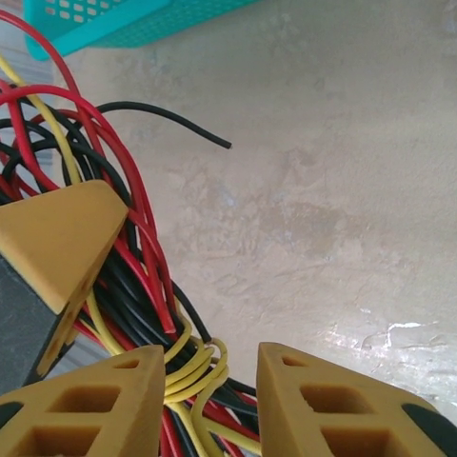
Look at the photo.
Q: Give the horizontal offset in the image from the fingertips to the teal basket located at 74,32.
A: Left 11.1cm
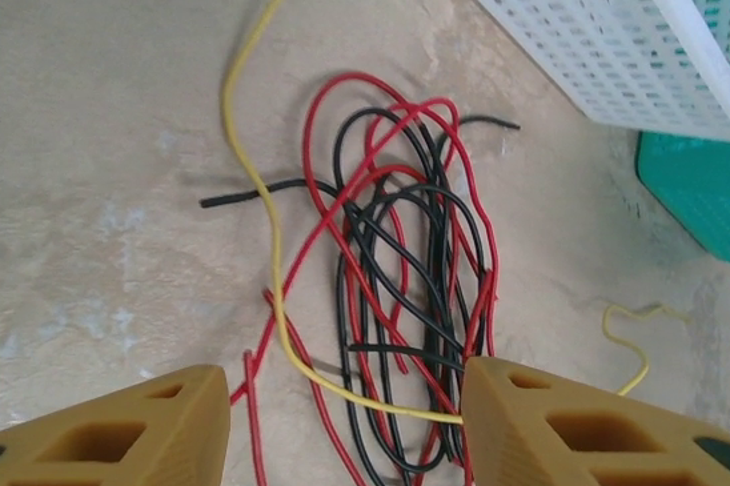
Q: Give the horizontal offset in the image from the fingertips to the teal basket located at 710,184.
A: Right 25.6cm
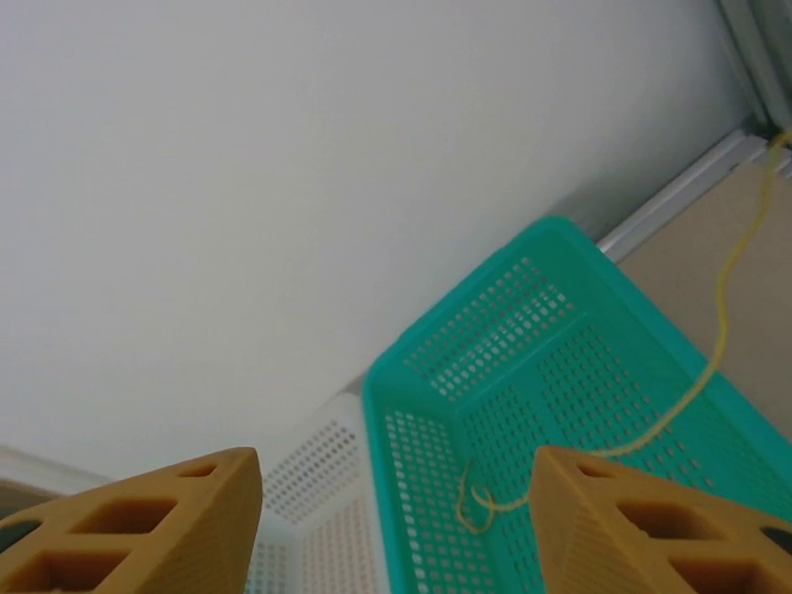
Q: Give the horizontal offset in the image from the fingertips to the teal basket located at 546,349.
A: Right 15.0cm
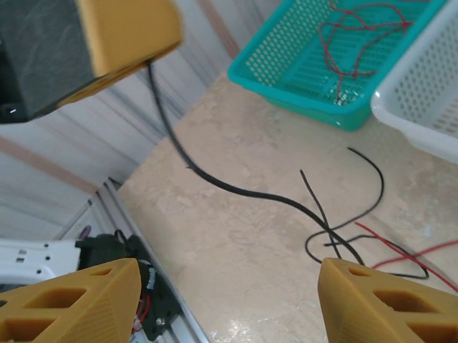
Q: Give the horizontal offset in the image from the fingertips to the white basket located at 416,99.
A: Right 24.6cm
